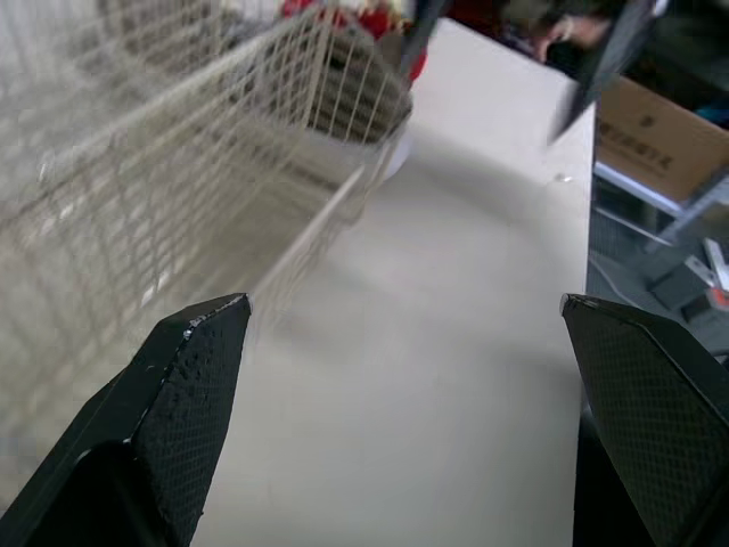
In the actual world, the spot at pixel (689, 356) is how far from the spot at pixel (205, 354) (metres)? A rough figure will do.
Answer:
About 0.07 m.
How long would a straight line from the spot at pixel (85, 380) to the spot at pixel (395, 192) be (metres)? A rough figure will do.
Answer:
About 0.25 m.
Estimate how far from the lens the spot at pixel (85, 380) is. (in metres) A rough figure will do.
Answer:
About 0.22 m.
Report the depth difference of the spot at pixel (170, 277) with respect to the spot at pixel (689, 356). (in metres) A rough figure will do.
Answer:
About 0.20 m.
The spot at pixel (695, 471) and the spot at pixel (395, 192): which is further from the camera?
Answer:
The spot at pixel (395, 192).
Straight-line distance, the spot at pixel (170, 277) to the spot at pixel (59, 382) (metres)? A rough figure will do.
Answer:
About 0.08 m.
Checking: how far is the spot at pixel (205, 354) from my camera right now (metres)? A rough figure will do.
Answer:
About 0.07 m.
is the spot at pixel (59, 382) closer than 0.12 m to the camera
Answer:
No.
